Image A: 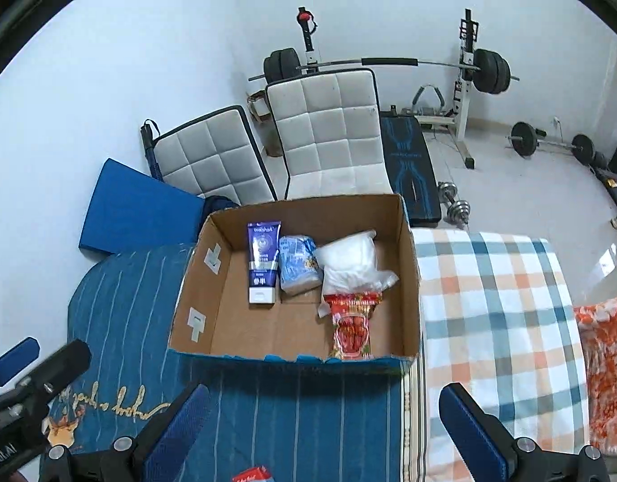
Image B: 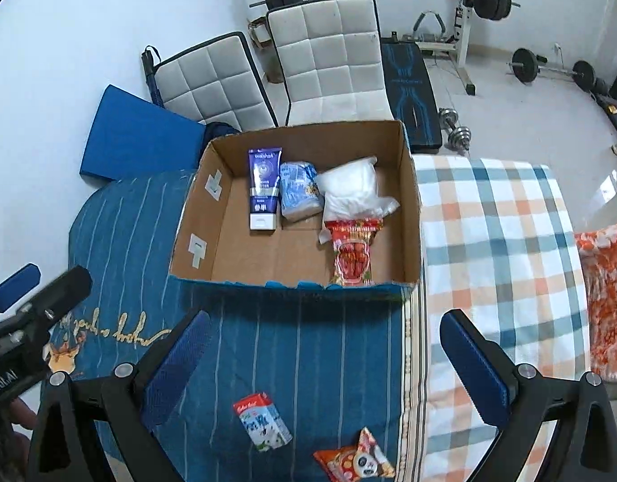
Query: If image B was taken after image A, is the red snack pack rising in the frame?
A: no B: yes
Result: B
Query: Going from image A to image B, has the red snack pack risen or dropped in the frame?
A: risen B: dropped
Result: A
